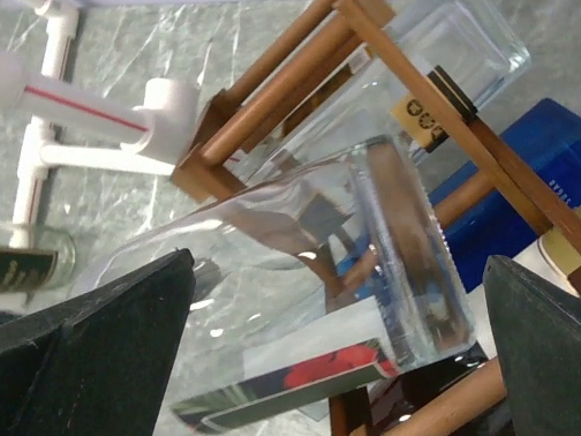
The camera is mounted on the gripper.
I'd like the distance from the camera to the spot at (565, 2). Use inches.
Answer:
14.7in
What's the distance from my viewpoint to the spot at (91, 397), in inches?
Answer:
3.9in
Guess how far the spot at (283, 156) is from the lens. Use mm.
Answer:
287mm
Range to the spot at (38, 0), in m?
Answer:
0.664m
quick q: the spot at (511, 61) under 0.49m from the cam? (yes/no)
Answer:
yes
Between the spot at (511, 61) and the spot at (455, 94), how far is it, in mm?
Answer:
34mm
